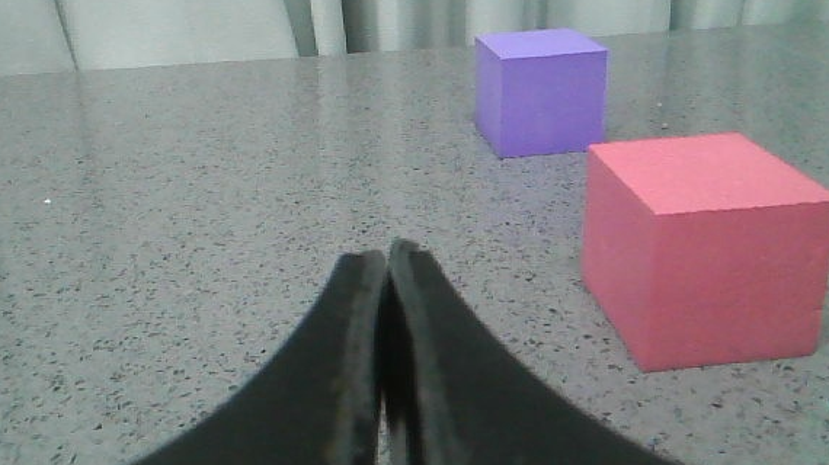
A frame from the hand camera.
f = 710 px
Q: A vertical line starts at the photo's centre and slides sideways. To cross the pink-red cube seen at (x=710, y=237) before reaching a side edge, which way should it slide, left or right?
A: right
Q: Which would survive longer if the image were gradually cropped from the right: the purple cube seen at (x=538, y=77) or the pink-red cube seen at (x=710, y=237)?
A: the purple cube
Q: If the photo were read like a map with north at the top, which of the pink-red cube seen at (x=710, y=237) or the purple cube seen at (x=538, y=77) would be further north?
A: the purple cube
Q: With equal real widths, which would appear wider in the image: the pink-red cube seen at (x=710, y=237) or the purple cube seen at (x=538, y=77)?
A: the pink-red cube
